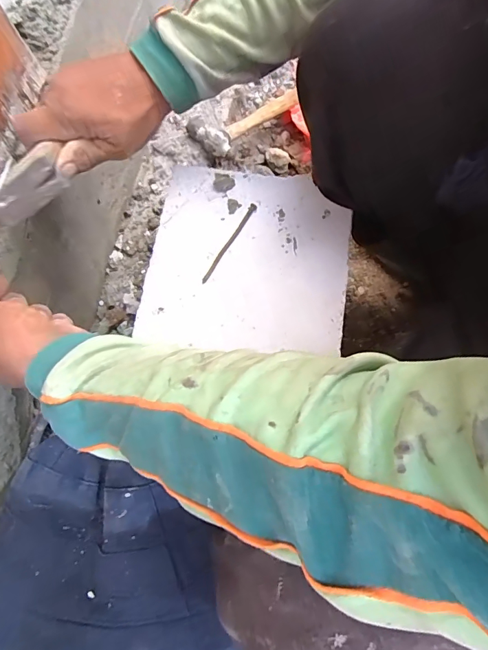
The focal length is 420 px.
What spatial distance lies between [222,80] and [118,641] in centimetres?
45.2

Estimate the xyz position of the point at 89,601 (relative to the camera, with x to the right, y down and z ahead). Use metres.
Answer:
(-0.116, 0.208, 0.316)

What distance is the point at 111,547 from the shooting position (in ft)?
1.022

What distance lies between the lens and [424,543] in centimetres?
12.2

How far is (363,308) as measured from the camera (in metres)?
0.630

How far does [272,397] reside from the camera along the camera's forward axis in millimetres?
177

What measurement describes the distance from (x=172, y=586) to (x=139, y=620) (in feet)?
0.107

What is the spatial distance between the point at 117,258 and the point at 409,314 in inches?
17.72

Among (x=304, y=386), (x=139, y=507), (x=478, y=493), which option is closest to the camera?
(x=478, y=493)

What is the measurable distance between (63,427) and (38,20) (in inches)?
15.66

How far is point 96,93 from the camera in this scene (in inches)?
13.46

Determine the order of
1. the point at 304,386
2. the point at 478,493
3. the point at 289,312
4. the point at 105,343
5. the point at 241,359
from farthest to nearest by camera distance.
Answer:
1. the point at 289,312
2. the point at 105,343
3. the point at 241,359
4. the point at 304,386
5. the point at 478,493

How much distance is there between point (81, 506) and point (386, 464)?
288 mm

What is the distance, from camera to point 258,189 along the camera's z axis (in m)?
0.444

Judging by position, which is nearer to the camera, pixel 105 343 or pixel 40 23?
pixel 105 343

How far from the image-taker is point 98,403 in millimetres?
232

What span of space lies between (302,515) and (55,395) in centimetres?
16.1

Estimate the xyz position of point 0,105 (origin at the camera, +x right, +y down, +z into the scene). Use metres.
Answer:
(-0.206, -0.185, 0.355)

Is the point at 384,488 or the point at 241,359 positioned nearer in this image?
the point at 384,488

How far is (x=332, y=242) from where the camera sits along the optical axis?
0.422m

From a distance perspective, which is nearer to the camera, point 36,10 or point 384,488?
point 384,488

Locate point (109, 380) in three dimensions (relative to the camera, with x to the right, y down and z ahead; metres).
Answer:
(-0.076, 0.032, 0.238)

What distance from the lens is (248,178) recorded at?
0.448 meters
